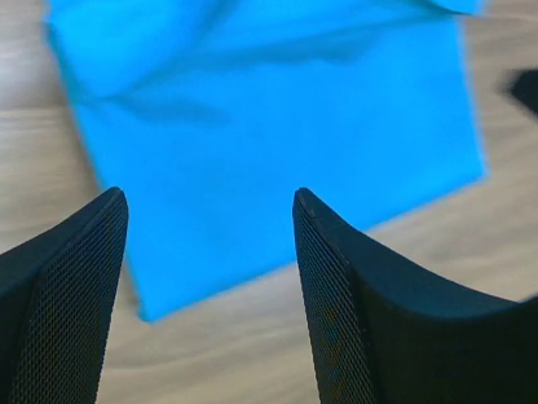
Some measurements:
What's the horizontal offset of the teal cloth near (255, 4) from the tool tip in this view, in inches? Right by 0.8 inches
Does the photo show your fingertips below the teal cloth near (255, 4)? Yes
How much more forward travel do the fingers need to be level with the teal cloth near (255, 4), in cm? 12.6 centimetres
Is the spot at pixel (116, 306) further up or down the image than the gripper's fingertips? Down
